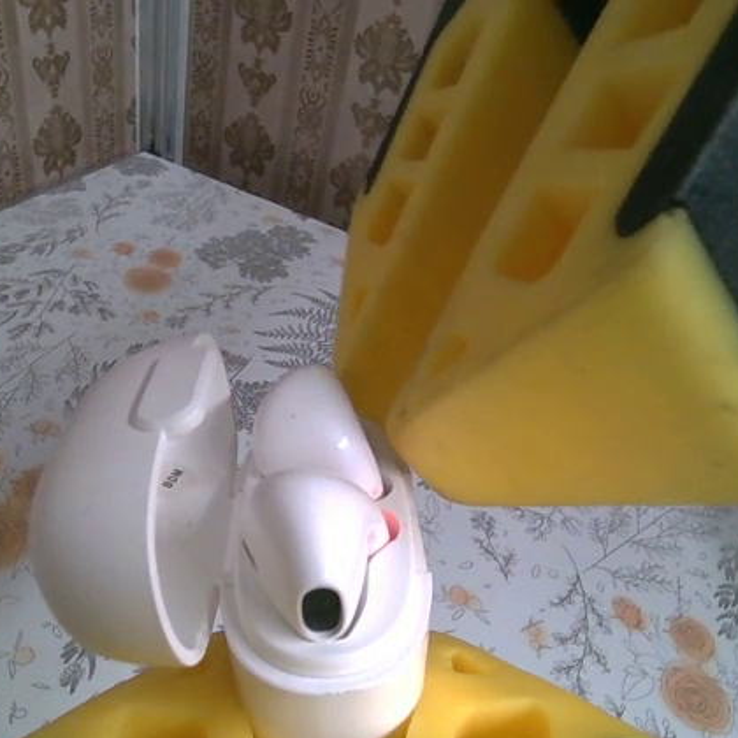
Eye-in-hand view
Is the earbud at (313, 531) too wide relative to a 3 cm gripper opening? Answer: no
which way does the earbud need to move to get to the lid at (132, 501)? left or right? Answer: left
